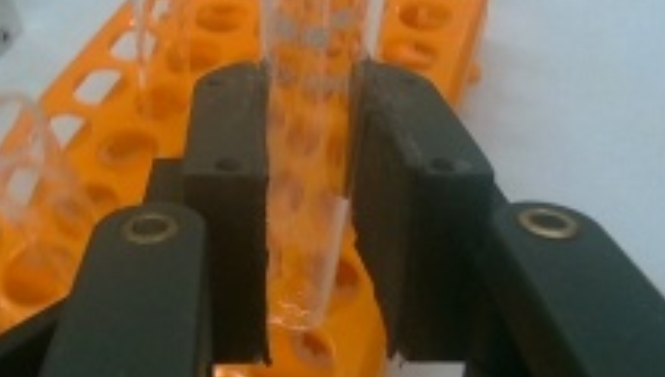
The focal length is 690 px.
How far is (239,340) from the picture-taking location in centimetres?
8.6

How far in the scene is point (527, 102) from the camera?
0.28m

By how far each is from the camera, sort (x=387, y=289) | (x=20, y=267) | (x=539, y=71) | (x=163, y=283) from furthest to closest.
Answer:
(x=539, y=71), (x=20, y=267), (x=387, y=289), (x=163, y=283)

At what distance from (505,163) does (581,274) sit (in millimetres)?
197

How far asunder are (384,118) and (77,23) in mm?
266

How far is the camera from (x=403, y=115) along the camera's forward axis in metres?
0.09

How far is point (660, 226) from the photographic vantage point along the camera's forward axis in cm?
24.6

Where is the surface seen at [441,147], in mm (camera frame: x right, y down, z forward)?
(13, -5, 83)

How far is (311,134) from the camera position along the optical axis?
95mm

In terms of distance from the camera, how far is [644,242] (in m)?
0.24

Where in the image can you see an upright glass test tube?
[318, 36]

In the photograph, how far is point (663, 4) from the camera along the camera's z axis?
0.33 m

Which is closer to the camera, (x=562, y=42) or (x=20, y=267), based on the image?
(x=20, y=267)

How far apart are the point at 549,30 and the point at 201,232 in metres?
0.28

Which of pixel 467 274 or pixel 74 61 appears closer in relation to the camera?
pixel 467 274

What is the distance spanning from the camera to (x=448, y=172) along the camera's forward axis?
79 millimetres

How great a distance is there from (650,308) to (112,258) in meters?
0.05

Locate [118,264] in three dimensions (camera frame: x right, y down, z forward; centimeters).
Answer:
(-2.1, 0.7, 6.7)
